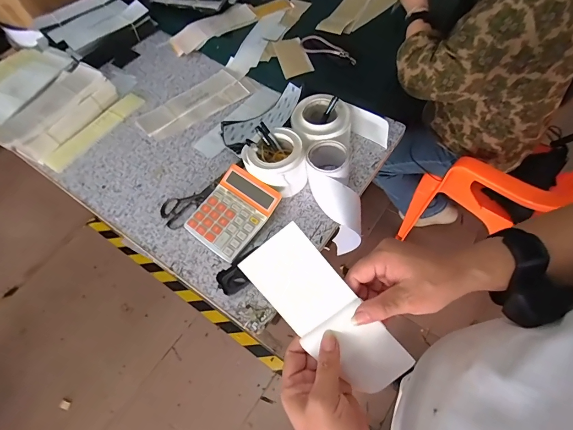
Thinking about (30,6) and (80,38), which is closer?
(80,38)

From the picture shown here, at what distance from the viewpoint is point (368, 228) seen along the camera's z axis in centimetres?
143.8

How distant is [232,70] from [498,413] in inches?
38.15

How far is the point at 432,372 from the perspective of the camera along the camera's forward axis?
1.127 feet

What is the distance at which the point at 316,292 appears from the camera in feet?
1.123

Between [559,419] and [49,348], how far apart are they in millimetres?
1613

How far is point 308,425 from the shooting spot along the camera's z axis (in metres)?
0.302

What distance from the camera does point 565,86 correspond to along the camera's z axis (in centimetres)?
74.0

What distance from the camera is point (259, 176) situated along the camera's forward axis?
2.344 ft

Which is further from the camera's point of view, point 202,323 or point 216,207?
point 202,323

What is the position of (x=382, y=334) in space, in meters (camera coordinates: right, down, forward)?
(0.101, 0.125, 0.341)

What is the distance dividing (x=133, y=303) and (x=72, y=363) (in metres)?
0.288

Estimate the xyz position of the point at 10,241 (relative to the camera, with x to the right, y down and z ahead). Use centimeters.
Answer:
(-120.9, 11.6, 155.3)

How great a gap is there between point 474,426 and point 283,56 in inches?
35.86

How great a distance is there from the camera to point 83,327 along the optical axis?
1374mm

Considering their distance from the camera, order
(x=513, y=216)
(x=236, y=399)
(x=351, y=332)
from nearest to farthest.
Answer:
1. (x=351, y=332)
2. (x=513, y=216)
3. (x=236, y=399)

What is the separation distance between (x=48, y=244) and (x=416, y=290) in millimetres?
1677

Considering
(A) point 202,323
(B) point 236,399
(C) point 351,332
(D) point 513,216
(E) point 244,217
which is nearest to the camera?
(C) point 351,332

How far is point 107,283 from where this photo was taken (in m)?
1.424

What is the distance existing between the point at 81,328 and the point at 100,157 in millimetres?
848

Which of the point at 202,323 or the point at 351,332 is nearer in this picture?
the point at 351,332

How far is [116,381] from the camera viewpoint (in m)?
1.270

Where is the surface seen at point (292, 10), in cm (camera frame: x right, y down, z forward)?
(2.1, -63.7, 103.7)
